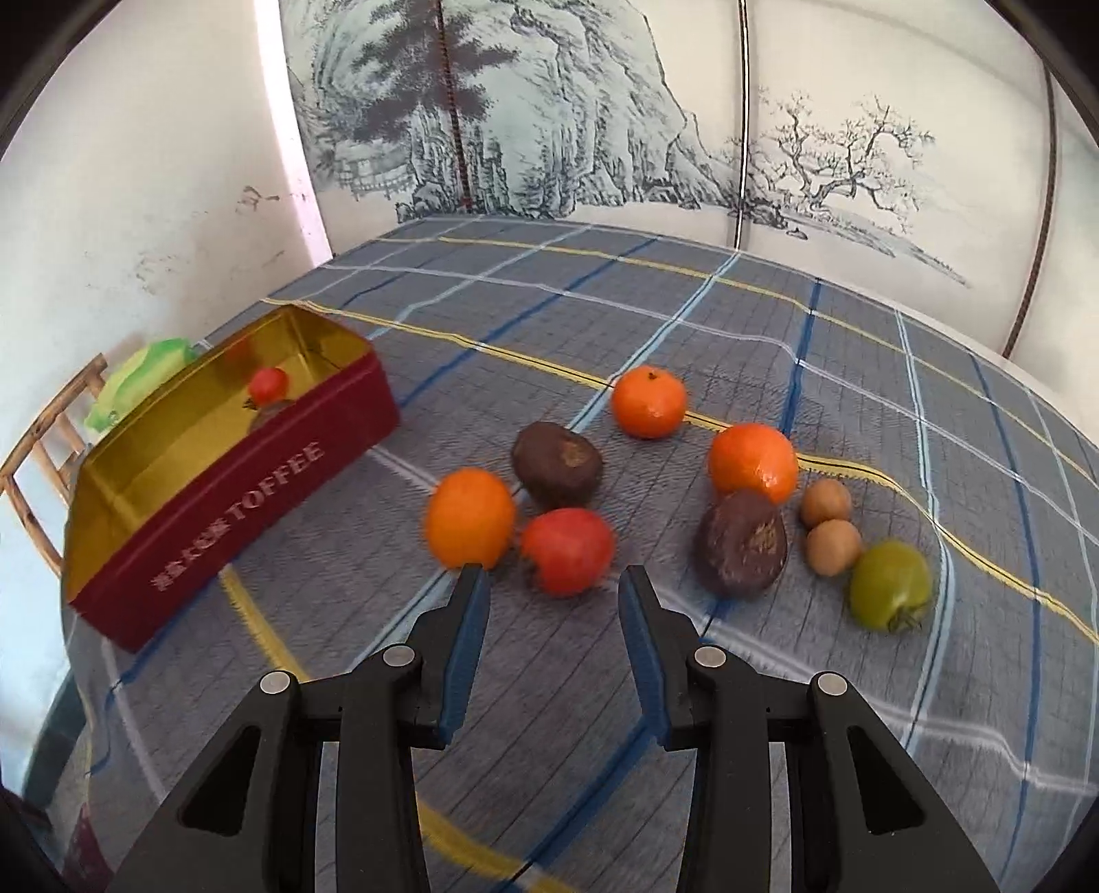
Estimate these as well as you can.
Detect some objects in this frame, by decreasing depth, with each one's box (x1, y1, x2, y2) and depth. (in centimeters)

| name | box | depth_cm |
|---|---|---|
| red pomegranate | [248, 367, 290, 408] | 24.8 |
| orange fruit | [611, 365, 688, 439] | 19.9 |
| orange fruit | [708, 423, 798, 505] | 15.6 |
| orange fruit | [424, 467, 516, 569] | 14.9 |
| red pomegranate | [520, 508, 615, 598] | 14.3 |
| green fruit | [848, 540, 931, 633] | 11.4 |

